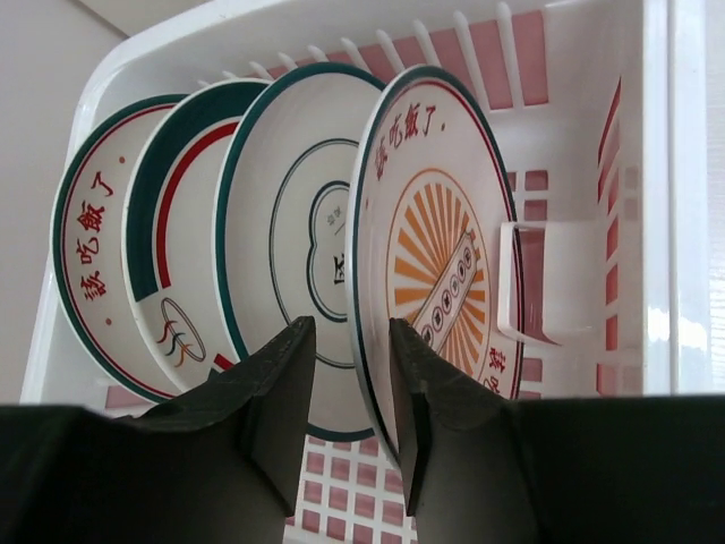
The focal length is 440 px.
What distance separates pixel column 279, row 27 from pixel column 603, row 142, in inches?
6.9 inches.
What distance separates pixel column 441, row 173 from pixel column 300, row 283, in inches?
3.1 inches.
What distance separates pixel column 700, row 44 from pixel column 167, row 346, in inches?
8.6 inches.
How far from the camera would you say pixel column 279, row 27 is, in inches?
8.9 inches.
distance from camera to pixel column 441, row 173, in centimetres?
19.6 centimetres.
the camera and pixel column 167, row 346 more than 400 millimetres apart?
No.
